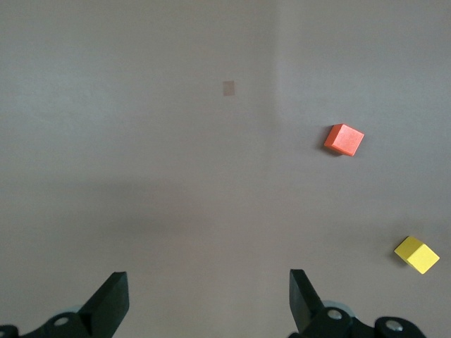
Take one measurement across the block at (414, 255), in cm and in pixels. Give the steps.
Real size ≈ 5.4 cm
Edge pixels: (408, 263), (426, 244)
Size in the image = √((426 − 408)² + (263 − 244)²) = 26 px
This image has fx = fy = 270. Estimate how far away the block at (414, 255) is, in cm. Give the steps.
Depth = focal length × real size ÷ size in the image = 270 × 5.4 ÷ 26 = 56.1 cm
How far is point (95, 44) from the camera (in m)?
0.559
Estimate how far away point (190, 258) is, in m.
0.619
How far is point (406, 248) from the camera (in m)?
0.595
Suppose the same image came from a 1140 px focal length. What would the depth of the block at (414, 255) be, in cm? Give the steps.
Depth = focal length × real size ÷ size in the image = 1140 × 5.4 ÷ 26 = 236.8 cm
